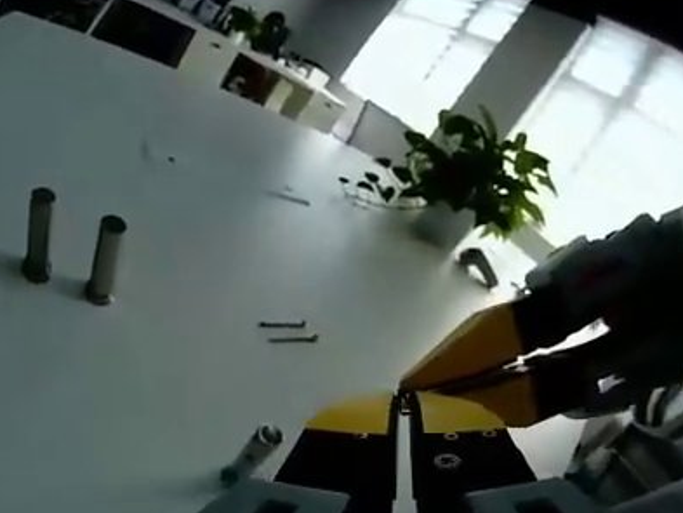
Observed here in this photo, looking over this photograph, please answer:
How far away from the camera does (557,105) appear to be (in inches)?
88.67

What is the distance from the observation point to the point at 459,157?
83.7cm

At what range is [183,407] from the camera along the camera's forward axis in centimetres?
21.1

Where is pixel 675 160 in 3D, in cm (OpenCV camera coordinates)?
(215.9, -60.2, 160.1)

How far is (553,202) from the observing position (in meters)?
2.228

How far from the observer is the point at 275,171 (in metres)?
0.666

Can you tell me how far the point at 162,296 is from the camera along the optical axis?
0.912ft

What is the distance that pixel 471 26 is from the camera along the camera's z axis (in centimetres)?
292.1

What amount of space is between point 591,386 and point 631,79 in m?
2.931

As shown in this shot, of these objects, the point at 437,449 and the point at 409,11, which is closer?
the point at 437,449

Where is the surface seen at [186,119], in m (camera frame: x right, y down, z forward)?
(-0.301, -0.250, 0.619)

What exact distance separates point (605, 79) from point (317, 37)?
3977 mm

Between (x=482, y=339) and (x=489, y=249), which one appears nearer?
(x=482, y=339)

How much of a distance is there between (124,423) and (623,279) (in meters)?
0.266

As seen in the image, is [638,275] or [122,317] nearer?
[638,275]

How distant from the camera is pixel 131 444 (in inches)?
6.59

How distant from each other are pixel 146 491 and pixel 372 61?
170.76 inches
